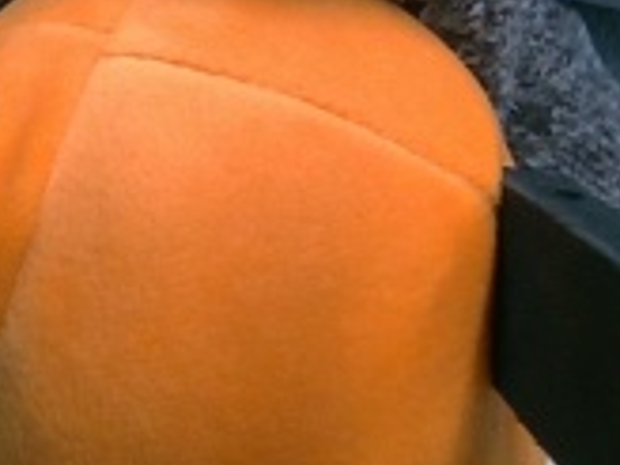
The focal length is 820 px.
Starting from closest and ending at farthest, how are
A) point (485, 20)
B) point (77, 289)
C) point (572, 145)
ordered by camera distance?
1. point (77, 289)
2. point (485, 20)
3. point (572, 145)

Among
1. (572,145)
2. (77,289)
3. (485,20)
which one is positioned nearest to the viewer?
(77,289)

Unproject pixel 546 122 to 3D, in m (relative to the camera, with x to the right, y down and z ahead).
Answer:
(0.044, -0.021, 0.167)

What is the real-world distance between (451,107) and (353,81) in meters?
0.01

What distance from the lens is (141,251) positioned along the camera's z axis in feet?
0.26

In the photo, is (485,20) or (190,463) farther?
(485,20)

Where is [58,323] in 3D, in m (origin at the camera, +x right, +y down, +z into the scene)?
(-0.025, 0.009, 0.080)

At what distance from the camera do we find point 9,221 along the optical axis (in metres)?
0.08

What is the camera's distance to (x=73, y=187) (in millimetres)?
80

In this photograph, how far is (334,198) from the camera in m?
0.09

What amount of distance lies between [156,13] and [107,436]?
0.144 ft

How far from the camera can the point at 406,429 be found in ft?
0.29

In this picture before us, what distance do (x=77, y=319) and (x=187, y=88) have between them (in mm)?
26

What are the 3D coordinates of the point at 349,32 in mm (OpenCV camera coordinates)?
(4, -22, 92)

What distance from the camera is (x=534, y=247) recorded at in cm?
9.2

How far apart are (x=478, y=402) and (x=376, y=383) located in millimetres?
16

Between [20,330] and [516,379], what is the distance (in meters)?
0.05

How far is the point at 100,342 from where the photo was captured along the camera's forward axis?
80mm

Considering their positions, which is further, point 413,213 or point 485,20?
point 485,20

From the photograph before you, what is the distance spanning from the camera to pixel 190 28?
0.09 metres

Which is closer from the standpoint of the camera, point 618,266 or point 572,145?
point 618,266

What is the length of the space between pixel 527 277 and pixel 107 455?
47 mm

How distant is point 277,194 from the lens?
8.3cm
